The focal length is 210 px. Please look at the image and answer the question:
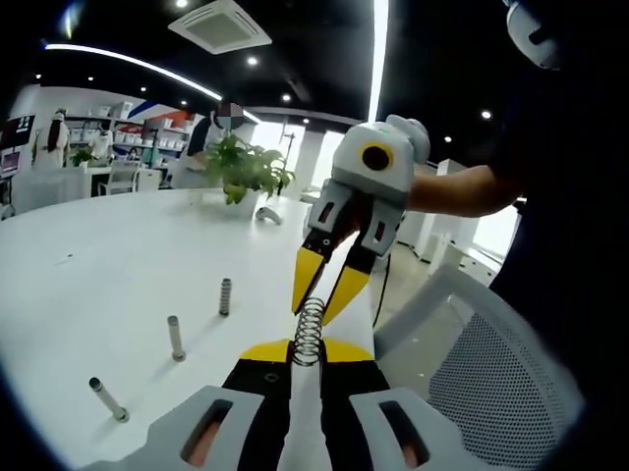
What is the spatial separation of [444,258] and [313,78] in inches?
162.19

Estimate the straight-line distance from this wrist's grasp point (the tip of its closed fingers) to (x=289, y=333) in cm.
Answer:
17.3

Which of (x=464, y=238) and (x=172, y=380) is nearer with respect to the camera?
(x=172, y=380)

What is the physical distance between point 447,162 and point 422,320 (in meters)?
5.08

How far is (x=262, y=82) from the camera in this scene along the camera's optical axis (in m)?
3.27

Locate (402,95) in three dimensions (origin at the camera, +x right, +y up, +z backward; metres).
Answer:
(1.532, 2.492, -2.604)

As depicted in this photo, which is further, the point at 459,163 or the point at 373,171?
the point at 459,163

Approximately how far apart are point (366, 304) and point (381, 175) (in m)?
0.30

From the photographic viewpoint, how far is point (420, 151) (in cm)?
15.4

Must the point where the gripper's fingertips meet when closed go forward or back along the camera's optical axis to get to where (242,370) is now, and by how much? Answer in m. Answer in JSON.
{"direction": "back", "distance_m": 0.044}

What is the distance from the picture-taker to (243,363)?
77 millimetres

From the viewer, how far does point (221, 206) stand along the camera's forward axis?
0.93 metres

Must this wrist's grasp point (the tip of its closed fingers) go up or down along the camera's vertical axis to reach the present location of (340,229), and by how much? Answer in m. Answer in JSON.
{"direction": "up", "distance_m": 0.071}

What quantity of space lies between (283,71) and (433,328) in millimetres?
4175

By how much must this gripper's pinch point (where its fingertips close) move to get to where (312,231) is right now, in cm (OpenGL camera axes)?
(-0.3, 6.8, -5.3)

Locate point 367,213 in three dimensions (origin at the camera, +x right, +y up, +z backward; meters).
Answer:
(0.053, 0.028, -0.193)

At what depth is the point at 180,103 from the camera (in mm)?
3407

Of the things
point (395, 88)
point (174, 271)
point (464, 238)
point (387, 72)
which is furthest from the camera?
point (464, 238)

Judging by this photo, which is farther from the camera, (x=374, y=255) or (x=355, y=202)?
(x=355, y=202)

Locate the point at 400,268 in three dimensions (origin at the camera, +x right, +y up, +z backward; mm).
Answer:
(1632, -467, -3557)

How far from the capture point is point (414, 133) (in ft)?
0.49

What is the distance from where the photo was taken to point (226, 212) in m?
0.80

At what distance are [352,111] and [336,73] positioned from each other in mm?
1374

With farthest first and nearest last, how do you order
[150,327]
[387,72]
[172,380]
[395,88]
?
[395,88] → [387,72] → [150,327] → [172,380]

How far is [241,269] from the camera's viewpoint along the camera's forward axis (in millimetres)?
409

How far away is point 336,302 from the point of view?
14.0 cm

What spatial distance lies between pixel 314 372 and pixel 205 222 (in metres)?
0.61
